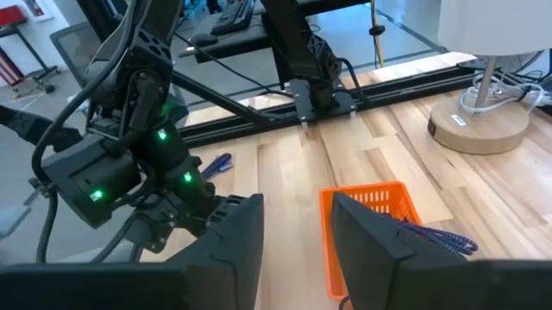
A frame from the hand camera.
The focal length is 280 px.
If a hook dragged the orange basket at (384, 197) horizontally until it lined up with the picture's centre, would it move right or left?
left
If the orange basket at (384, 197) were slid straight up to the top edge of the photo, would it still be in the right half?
yes
